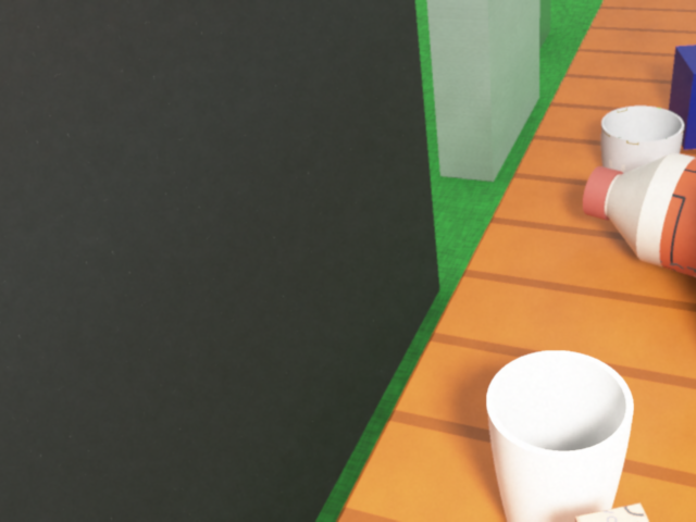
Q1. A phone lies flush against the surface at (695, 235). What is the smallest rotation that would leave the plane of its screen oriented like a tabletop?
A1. 73 degrees

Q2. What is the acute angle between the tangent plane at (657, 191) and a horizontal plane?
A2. 42 degrees

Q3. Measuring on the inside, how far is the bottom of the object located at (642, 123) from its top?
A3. 1.3 inches

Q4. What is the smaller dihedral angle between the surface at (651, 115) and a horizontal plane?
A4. 89 degrees

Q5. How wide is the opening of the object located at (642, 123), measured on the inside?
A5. 2.0 inches

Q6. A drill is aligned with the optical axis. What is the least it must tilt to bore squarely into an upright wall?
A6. 35 degrees

